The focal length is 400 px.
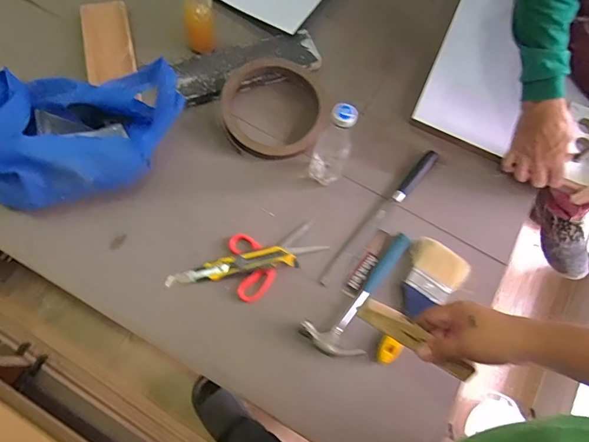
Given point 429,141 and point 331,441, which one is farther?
point 429,141

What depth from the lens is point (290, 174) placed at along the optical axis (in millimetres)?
754

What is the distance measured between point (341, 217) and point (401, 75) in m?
0.557

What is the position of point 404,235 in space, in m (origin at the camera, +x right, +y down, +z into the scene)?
(0.198, 0.026, 0.723)

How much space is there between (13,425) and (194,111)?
0.668 meters

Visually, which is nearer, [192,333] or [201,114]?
[192,333]

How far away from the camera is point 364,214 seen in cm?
73.6

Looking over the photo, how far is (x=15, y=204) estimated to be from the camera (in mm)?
641

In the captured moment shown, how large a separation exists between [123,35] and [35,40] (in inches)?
6.41

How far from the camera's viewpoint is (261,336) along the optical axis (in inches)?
25.84

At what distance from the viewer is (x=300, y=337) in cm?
65.9

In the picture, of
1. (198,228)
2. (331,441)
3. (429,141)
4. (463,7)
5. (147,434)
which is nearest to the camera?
(331,441)

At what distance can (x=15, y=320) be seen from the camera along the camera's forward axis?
3.832 feet

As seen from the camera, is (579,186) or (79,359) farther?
(79,359)

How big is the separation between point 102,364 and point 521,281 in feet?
4.388

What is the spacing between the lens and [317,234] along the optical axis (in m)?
0.724

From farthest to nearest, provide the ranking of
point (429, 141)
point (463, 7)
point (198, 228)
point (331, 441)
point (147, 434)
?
1. point (147, 434)
2. point (463, 7)
3. point (429, 141)
4. point (198, 228)
5. point (331, 441)

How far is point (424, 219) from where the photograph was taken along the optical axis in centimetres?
74.7

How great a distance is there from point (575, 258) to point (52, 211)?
4.387ft

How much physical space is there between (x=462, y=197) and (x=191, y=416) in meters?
0.963

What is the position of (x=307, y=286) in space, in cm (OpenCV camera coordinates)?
(2.1, 11.1, 68.4)

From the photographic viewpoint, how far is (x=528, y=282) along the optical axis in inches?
52.80

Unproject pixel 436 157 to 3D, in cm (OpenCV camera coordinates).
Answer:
(26.3, -11.8, 75.1)
